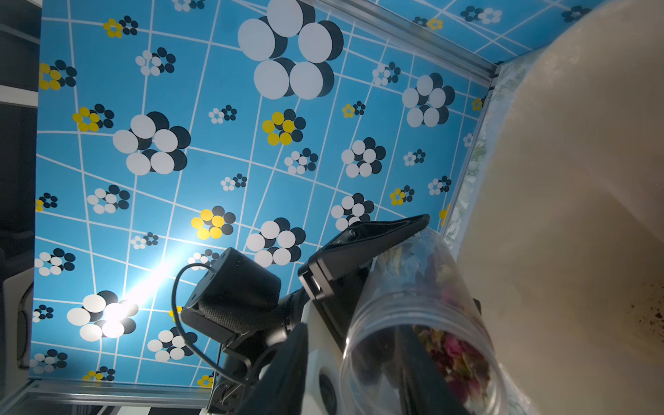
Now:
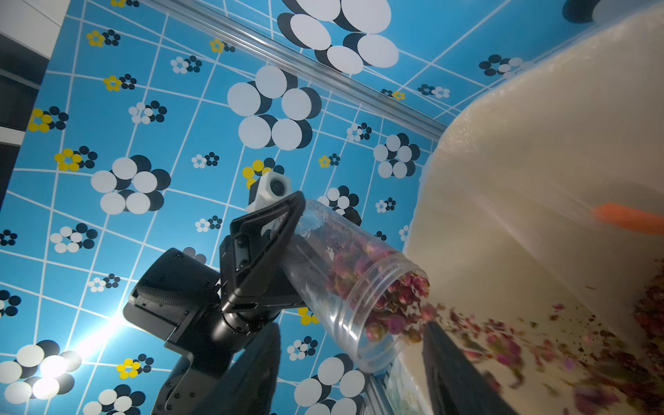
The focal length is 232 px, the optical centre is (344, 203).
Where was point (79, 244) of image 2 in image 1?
[115, 205]
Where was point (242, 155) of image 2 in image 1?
[261, 107]
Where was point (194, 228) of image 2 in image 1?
[221, 186]
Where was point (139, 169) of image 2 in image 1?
[158, 127]
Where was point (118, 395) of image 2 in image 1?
[174, 335]
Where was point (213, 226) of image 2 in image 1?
[238, 184]
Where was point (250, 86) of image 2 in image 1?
[262, 23]
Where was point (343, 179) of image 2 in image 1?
[368, 130]
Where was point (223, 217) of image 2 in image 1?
[248, 175]
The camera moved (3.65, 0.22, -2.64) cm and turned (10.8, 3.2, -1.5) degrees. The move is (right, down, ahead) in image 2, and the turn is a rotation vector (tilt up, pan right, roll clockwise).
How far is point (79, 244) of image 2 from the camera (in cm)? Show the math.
Match in image 1: (115, 205)
Lens distortion: small
Corrected for the turn = (115, 205) rotated by (-10.8, -3.2, 1.5) degrees = (83, 244)
Shift in x = 83 - 79 = 4 px, too small to triangulate
Depth: about 53.4 cm
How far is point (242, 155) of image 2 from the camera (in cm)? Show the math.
Match in image 1: (261, 107)
Lens distortion: small, but non-square pixels can throw off triangulation
Depth: about 59.3 cm
